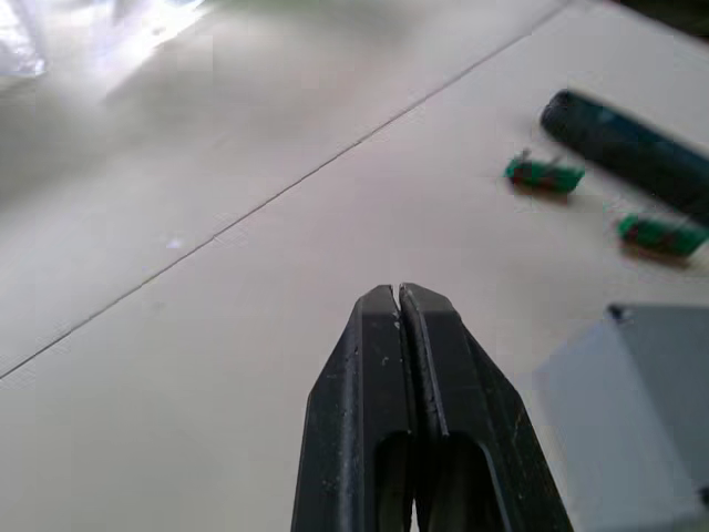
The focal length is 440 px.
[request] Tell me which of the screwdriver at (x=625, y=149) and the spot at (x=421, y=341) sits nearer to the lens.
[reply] The spot at (x=421, y=341)
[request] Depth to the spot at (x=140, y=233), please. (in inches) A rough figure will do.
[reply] 9 inches
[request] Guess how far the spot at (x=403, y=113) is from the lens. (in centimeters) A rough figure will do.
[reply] 30 centimeters
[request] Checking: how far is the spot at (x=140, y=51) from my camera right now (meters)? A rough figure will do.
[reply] 0.31 meters
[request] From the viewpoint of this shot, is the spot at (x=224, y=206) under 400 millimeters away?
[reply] Yes
